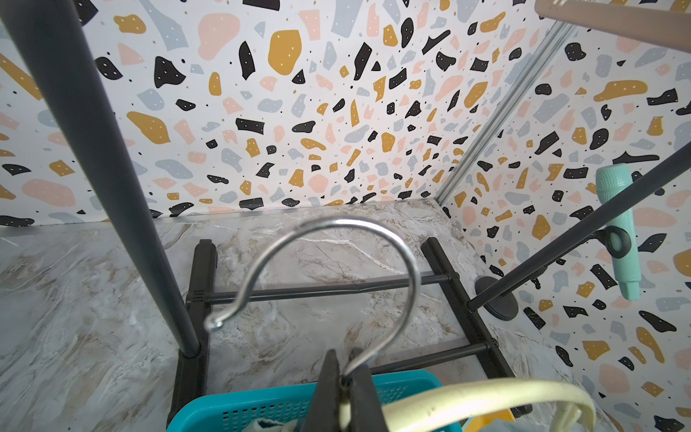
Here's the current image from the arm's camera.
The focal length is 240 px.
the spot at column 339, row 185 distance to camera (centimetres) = 67
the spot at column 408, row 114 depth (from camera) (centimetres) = 59
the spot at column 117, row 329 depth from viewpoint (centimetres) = 37
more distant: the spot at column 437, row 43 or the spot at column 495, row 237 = spot at column 495, row 237
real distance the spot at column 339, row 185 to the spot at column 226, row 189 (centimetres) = 28
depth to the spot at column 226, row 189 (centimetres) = 54
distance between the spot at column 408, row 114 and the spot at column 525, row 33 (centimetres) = 31
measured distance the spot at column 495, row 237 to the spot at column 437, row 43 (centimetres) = 55
